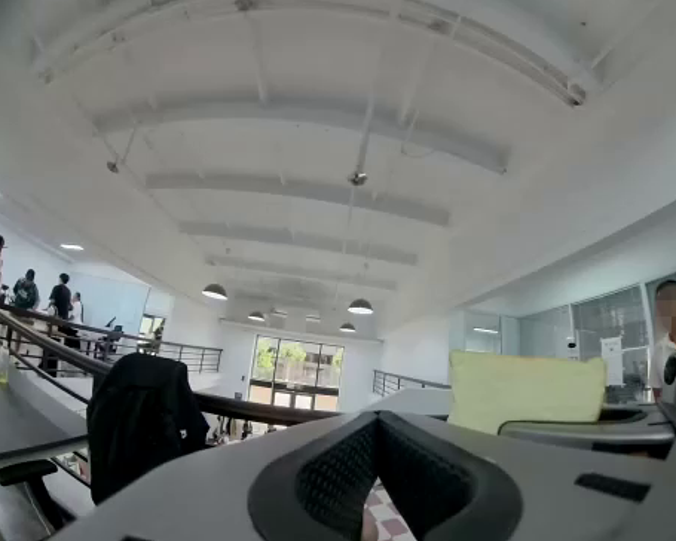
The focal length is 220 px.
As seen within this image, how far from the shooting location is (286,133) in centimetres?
220.4

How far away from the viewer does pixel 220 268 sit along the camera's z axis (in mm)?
4922

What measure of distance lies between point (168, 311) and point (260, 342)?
7.689 feet

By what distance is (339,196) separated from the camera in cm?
291.3

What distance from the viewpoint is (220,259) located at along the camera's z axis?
4648mm

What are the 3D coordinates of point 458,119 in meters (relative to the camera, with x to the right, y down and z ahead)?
(0.994, -1.379, 1.661)

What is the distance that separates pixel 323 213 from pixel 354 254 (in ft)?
3.317

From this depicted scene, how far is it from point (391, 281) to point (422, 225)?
1750mm

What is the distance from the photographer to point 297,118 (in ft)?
6.220

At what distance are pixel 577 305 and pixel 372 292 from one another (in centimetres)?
383.5

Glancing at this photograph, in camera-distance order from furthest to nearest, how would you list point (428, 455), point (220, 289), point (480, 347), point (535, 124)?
point (220, 289)
point (480, 347)
point (535, 124)
point (428, 455)

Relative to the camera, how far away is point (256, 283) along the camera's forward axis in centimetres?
531.2

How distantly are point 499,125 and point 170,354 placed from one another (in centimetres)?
653.5

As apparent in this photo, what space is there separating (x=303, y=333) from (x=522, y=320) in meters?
4.852

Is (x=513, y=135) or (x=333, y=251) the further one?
(x=333, y=251)

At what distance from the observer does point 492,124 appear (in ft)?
5.153

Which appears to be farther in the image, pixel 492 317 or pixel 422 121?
pixel 492 317

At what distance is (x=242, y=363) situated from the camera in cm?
543.0

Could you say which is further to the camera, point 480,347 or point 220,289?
point 220,289

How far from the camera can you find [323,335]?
18.294 feet

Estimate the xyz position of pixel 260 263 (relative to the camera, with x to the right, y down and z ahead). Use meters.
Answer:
(-1.604, -0.158, 4.678)

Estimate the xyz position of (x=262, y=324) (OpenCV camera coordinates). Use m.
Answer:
(-2.011, 1.375, 5.728)

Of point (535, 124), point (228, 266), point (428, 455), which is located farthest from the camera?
point (228, 266)
